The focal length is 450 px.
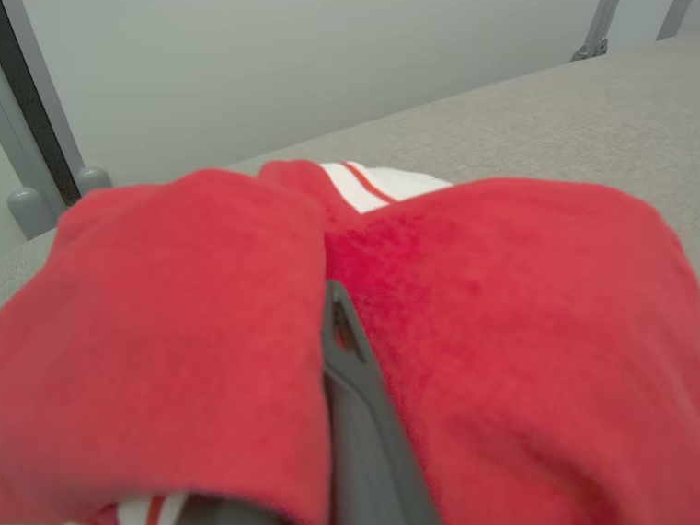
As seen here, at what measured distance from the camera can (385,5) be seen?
25.68 inches

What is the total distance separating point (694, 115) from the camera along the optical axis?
37.6 centimetres

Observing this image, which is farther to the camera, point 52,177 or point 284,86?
point 284,86

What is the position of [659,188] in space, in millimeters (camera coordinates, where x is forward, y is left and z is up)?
(292, -192, 46)

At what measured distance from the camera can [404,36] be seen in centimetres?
70.7

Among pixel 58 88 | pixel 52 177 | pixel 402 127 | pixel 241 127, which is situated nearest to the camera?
pixel 402 127

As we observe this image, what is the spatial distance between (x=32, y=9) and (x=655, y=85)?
599 millimetres

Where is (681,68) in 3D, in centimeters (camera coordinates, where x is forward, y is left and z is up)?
(47.0, -33.4, 19.7)

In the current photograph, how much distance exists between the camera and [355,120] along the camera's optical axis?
753 mm

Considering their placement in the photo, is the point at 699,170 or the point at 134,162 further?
the point at 134,162

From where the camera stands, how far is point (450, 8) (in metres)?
0.727

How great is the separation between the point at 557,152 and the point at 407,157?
10.4 cm

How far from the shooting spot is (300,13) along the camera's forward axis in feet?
1.917

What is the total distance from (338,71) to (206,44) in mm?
211

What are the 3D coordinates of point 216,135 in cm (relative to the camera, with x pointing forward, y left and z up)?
(61.8, 18.8, 17.8)

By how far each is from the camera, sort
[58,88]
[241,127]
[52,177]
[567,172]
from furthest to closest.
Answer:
1. [241,127]
2. [52,177]
3. [58,88]
4. [567,172]

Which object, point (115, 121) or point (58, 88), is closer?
point (58, 88)

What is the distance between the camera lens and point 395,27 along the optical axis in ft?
2.250

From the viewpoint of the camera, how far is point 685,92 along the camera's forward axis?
417 mm

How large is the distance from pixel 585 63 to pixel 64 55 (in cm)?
55.5

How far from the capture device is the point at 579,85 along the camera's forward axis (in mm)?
437

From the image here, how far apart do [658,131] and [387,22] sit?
44.8 cm

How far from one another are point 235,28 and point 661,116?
0.460 metres
